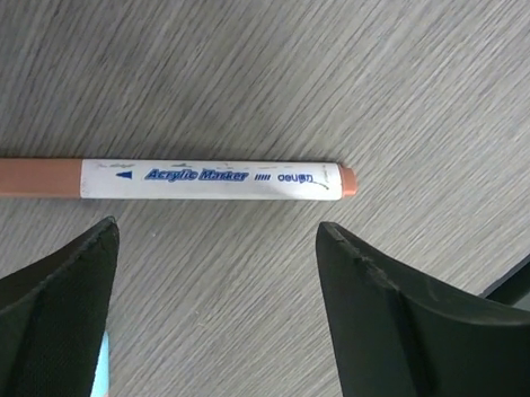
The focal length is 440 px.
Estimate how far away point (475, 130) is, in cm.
16.2
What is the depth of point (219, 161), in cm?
15.0
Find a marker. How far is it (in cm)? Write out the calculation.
Position in the image: (2, 177)
Opposite edges: (166, 199), (167, 161)
Apparent size = √((167 - 166)² + (199 - 161)²) = 38 px
True size ≈ 1.2 cm
Distance = focal length · true size / apparent size = 440 · 1.2 / 38 = 13.9 cm
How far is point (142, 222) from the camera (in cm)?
16.1
